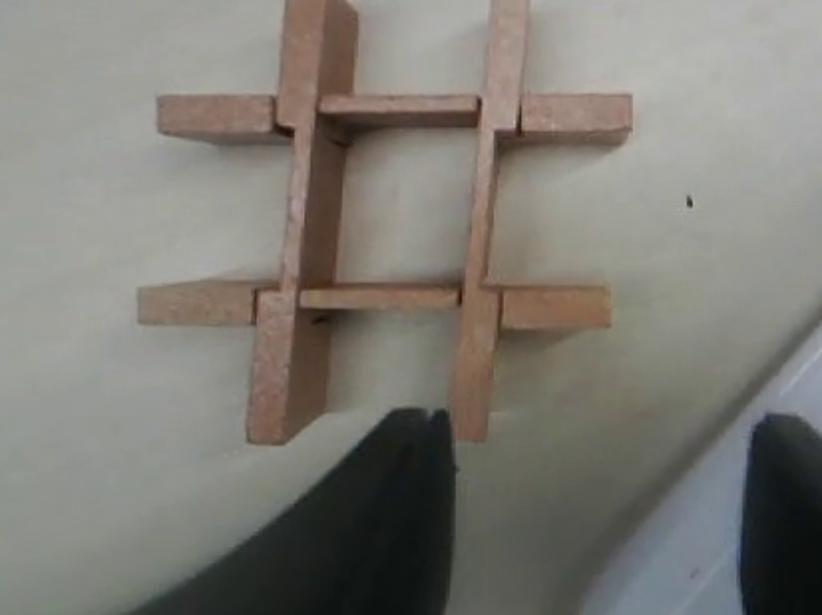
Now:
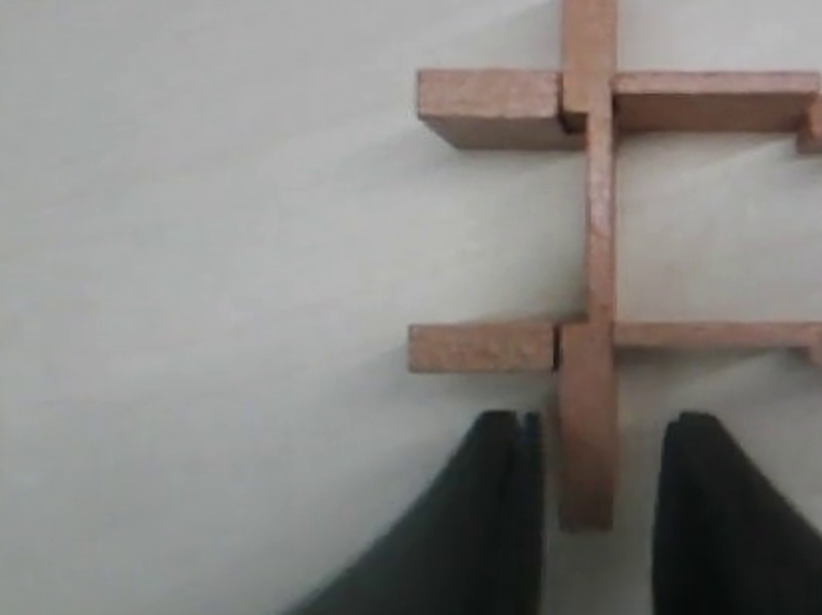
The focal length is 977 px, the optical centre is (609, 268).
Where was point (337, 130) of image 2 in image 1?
[101, 143]
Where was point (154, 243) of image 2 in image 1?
out of view
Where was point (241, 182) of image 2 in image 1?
[26, 191]
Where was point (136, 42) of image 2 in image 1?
out of view
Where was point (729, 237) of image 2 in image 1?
[429, 210]
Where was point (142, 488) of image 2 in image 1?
out of view
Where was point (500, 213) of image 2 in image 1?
[244, 203]
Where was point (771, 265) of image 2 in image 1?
[462, 230]
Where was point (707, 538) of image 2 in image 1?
on the gripper
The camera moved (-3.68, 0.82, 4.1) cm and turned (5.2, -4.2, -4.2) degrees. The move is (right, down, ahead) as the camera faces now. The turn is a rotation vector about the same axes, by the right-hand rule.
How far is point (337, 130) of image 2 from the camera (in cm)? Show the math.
Same point in image 1: (101, 143)
Lens distortion: small
With the camera's turn undone = (101, 143) rotated by (-5.2, 4.2, 4.2) degrees = (200, 202)
Parallax in x = 200 - 337 = -137 px
Pixels from centre = 200 - 609 = -409 px
Depth = (focal length · move right - pixels from centre · move ahead) / parallax = (977 · (-3.68) - (-409) · 4.1) / (-137) = (-3595.36 - (-1676.9)) / (-137) = -1918.46 / (-137) = 14.0 cm
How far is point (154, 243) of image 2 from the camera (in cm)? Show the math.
Same point in image 1: out of view, so can't triangulate
Depth by eye ≈ 14.8 cm
